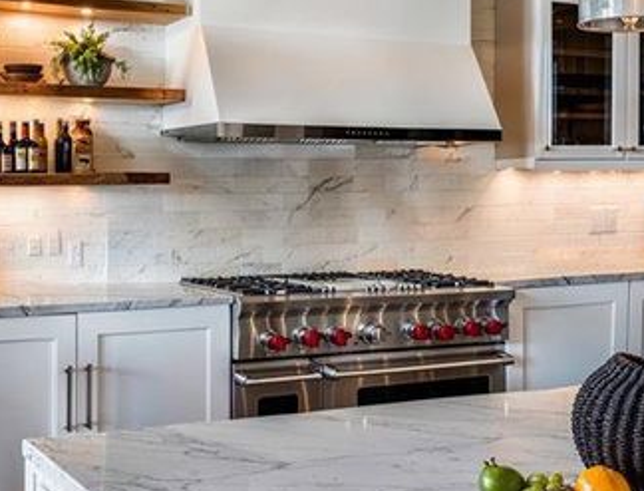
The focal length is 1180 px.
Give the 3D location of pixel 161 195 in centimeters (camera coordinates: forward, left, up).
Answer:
(496, 67, 21)

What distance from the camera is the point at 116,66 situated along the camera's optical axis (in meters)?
4.81

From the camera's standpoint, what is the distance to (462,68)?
4989mm

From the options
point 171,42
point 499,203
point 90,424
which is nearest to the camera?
point 90,424

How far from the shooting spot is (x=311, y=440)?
2.33 meters

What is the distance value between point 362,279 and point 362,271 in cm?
46

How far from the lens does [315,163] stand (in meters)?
5.28

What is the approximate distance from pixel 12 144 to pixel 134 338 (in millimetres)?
966

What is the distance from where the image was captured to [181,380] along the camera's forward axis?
4217 millimetres

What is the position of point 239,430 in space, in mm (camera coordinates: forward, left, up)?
(2417, 168, -377)

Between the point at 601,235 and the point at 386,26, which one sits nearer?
the point at 386,26

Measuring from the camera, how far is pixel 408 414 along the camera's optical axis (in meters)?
2.57

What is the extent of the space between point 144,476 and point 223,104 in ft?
8.24

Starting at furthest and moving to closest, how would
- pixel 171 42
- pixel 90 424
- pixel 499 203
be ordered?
pixel 499 203 > pixel 171 42 > pixel 90 424

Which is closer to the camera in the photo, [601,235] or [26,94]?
[26,94]

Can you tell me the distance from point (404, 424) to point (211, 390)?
189 cm

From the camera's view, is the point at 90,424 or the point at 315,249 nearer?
the point at 90,424

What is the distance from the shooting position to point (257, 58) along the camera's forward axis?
4.57 metres

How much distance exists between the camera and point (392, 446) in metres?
2.29

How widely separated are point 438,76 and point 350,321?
1167 millimetres

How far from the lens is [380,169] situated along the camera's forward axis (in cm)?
545

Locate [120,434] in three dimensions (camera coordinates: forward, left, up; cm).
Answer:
(236, 40, -38)

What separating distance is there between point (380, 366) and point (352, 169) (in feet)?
4.01
